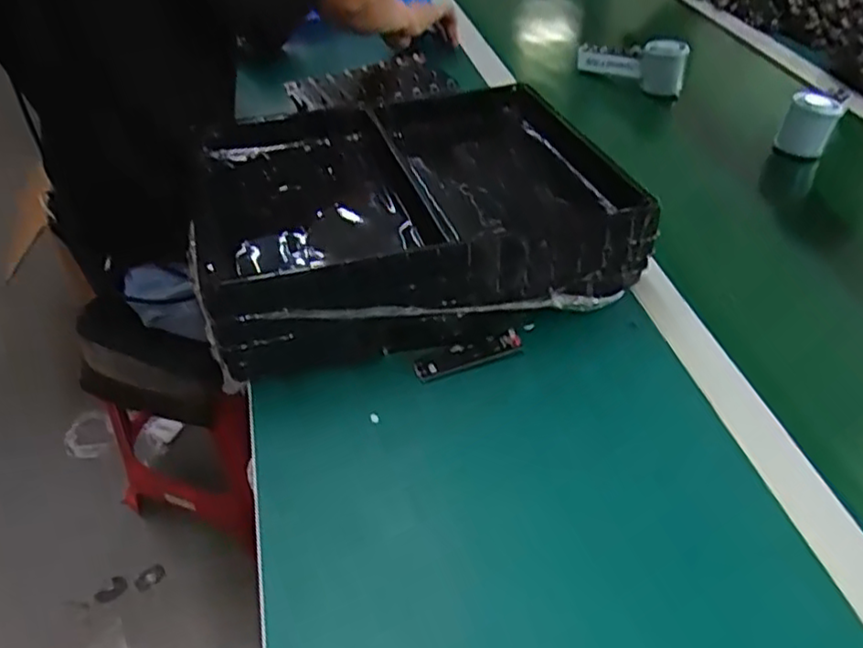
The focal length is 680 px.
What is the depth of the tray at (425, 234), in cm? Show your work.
Endpoints: (196, 292), (660, 207)
True size ≈ 45.6 cm
Apparent size = √((660 - 196)² + (292 - 207)²) = 472 px
Depth = focal length · true size / apparent size = 680 · 45.6 / 472 = 65.7 cm
